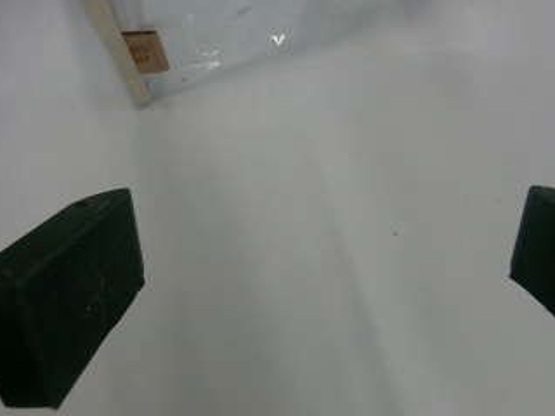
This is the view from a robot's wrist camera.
For my lab report, what is the width of the small tan label near column 146, row 52?
1.8 cm
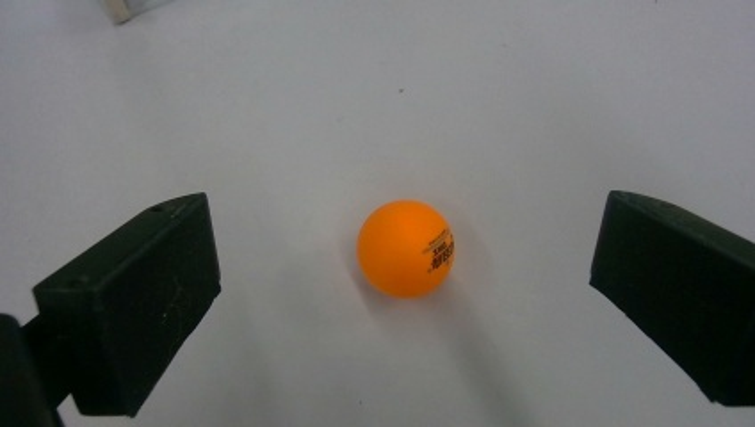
For my lab report, what is the width of the orange ball near column 406, row 246?
[A] 3.8 cm [B] 1.0 cm [C] 2.0 cm
A
